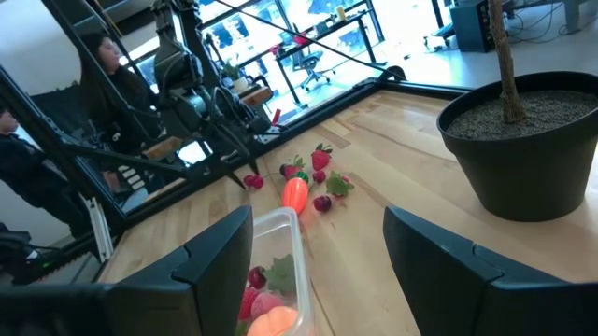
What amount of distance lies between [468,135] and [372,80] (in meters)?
0.570

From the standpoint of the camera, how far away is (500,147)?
0.226m

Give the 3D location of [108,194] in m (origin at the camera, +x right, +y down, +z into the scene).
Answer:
(-0.437, 0.061, 0.701)

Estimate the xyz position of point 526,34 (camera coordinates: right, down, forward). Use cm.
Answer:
(211.4, -124.3, 278.5)

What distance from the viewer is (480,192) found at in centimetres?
28.4

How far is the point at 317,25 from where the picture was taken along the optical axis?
11.967 ft

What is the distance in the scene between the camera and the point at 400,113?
59.1 centimetres

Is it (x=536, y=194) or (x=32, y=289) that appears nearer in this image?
(x=32, y=289)

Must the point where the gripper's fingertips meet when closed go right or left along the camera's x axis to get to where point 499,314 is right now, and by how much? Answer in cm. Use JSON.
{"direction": "right", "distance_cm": 2.7}

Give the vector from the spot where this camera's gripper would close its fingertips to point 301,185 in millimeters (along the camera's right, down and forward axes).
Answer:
(-5, 7, 349)

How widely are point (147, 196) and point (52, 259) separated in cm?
25.9

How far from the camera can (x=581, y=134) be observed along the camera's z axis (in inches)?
8.25

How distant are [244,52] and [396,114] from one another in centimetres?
321.2

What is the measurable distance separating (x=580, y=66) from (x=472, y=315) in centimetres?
277.0

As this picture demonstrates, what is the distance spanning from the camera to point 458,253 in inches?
2.79

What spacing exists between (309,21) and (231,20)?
3.041ft

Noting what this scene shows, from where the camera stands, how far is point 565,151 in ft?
0.711

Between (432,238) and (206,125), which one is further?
(206,125)

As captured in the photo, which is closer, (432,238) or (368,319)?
(432,238)

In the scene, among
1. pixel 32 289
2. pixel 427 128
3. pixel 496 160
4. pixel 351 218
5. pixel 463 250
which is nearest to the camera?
pixel 32 289

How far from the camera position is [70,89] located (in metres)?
3.138

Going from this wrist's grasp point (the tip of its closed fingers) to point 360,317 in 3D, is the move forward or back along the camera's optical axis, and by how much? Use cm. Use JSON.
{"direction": "forward", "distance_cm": 15.2}

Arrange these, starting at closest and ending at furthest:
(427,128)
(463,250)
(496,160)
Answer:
(463,250)
(496,160)
(427,128)

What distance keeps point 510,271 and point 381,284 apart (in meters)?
0.236

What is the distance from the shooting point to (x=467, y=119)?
0.294 metres

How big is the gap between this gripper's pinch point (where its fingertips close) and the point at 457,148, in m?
0.200

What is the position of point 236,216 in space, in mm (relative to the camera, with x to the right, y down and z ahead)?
(-19, 15, 95)
